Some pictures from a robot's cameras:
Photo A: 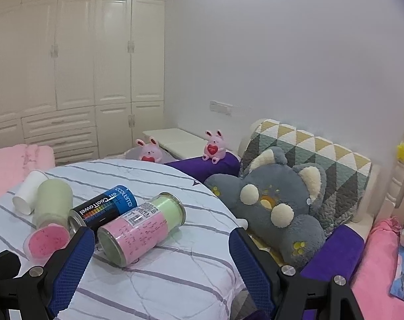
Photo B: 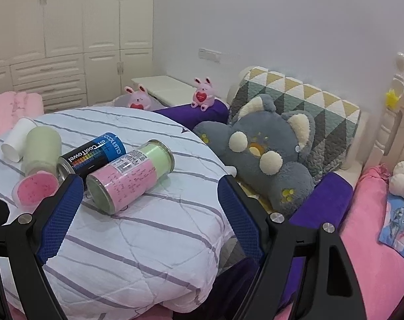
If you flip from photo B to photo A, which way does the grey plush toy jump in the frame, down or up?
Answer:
down
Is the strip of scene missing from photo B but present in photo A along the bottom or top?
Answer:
top
